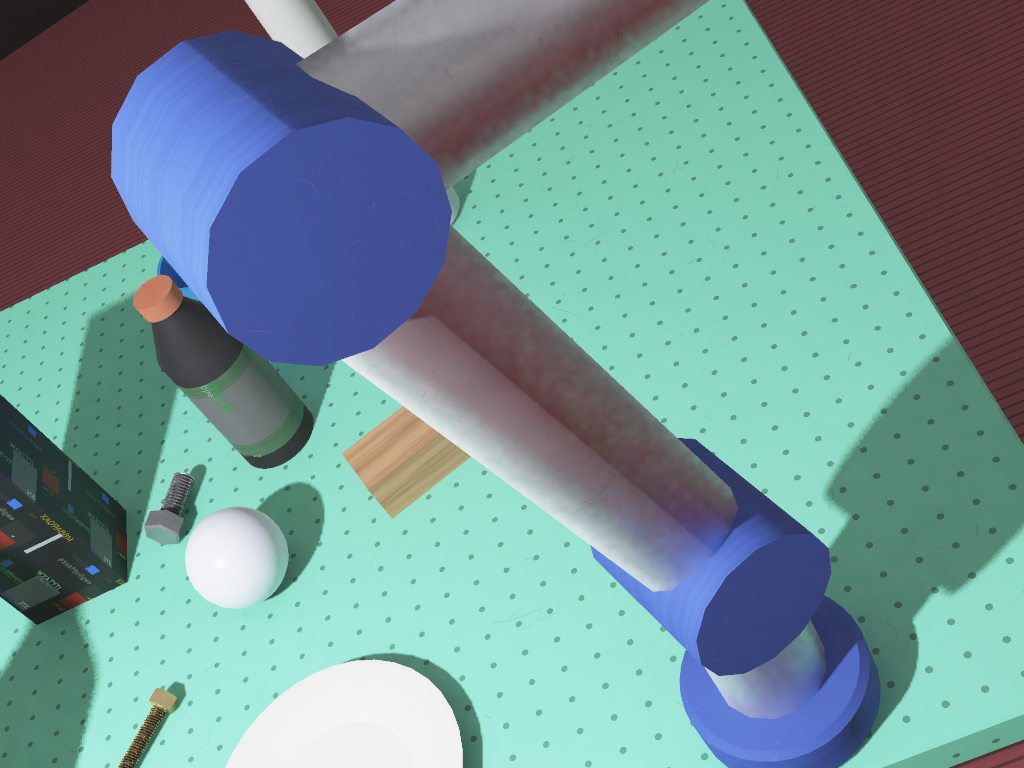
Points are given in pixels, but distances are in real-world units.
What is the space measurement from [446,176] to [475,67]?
3.4cm

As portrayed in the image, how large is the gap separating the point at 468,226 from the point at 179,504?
308mm

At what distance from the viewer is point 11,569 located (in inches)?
36.65

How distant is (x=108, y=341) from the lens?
45.86 inches

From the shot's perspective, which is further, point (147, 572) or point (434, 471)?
point (147, 572)

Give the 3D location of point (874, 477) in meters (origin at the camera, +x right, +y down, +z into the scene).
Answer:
(0.207, 0.053, 0.771)

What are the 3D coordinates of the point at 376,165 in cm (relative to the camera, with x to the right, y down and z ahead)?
(-3.7, -6.0, 36.9)

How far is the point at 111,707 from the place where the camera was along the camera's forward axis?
0.897 m

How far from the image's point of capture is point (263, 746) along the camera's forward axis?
0.811 meters

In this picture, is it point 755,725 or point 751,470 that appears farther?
point 751,470

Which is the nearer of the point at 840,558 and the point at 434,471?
the point at 840,558

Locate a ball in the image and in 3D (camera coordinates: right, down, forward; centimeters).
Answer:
[236,557], at (-17.5, 11.0, 85.7)

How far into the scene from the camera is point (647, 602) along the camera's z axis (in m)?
0.595

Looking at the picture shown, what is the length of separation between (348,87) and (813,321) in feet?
1.748

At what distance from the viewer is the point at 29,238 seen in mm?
2607

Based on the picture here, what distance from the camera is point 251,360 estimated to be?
0.929 metres

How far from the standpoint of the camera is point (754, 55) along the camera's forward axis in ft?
3.458

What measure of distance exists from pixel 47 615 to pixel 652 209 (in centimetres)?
52.8
